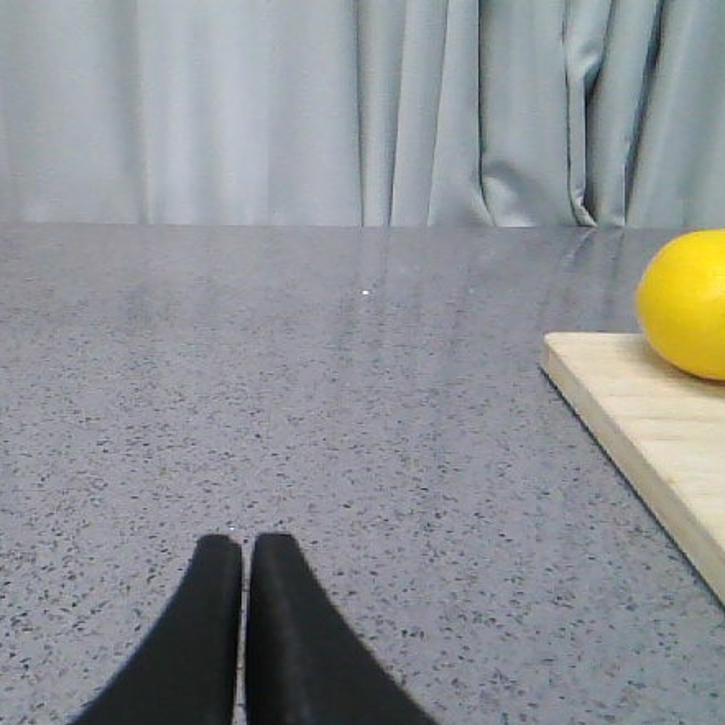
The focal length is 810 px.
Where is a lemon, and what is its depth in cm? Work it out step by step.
Location: (711, 306)
Opposite edges: (704, 230), (704, 378)
Size in pixels = 378 − 230 = 148 px
Actual size ≈ 6.8 cm
Depth = focal length × actual size ÷ size in pixels = 810 × 6.8 ÷ 148 = 37.2 cm
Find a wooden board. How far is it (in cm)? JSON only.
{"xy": [683, 452], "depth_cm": 30.3}
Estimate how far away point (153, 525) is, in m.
0.291
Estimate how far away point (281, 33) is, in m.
0.686
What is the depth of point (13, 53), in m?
0.690
